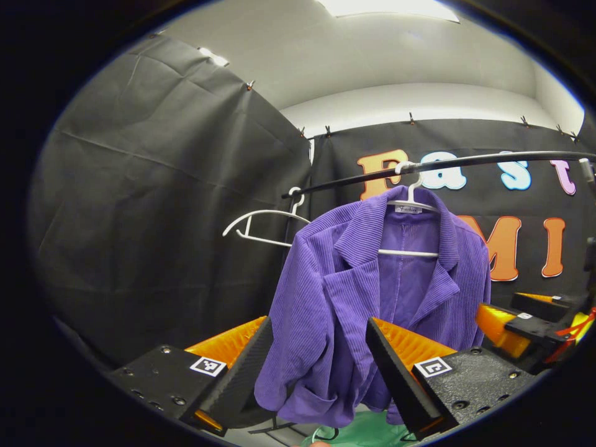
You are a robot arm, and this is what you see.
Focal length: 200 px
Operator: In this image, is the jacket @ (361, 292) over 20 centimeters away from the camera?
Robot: yes
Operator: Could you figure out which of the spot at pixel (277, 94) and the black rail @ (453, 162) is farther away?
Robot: the spot at pixel (277, 94)
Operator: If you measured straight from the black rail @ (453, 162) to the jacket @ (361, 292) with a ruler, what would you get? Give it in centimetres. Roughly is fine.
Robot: 29 centimeters
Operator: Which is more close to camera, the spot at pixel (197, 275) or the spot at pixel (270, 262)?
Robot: the spot at pixel (197, 275)
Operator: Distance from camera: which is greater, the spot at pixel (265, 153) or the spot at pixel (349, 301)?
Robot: the spot at pixel (265, 153)
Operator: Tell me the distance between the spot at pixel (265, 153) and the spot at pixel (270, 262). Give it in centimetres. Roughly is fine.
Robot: 56 centimeters
